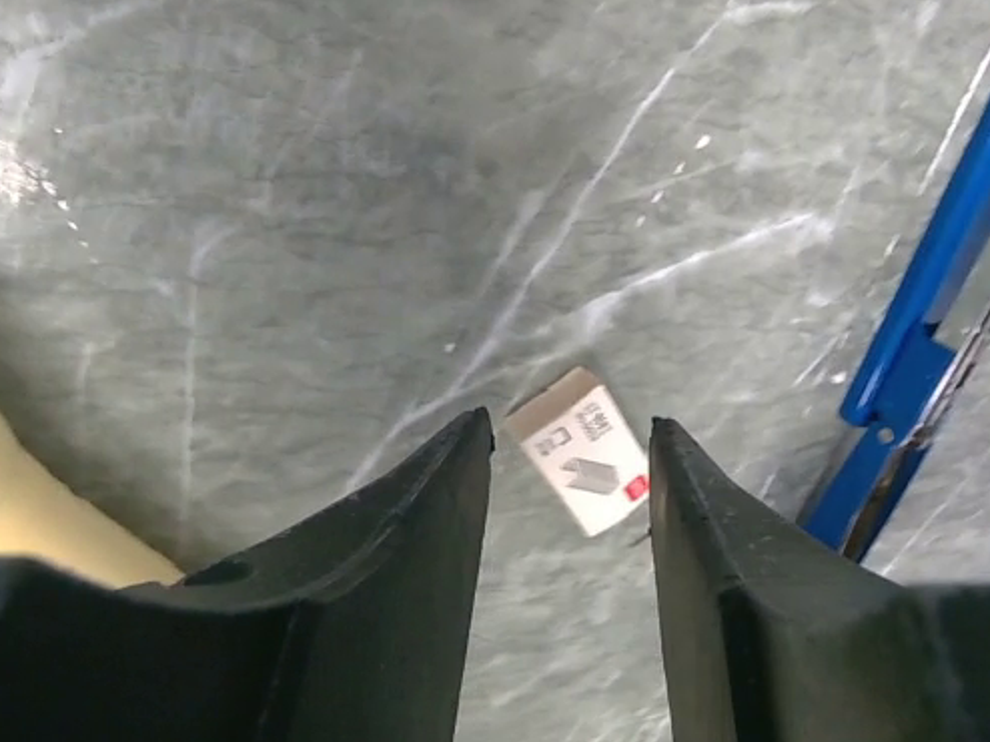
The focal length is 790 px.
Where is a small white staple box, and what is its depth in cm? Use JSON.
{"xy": [584, 450], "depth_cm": 24.6}
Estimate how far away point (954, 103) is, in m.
0.273
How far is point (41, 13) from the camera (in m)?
0.149
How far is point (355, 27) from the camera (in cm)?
17.5
